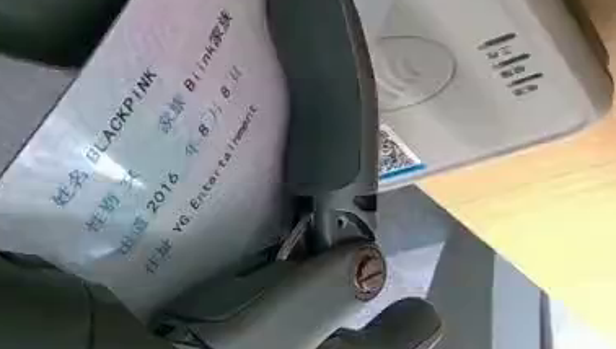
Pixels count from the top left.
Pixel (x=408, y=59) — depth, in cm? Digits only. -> 14.5
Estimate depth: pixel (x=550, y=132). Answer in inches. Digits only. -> 6.2
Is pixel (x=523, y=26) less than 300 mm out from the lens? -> yes
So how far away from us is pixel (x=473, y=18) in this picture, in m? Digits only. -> 0.134
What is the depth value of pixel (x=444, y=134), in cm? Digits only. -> 16.3
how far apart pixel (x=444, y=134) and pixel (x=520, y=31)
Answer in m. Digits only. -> 0.035
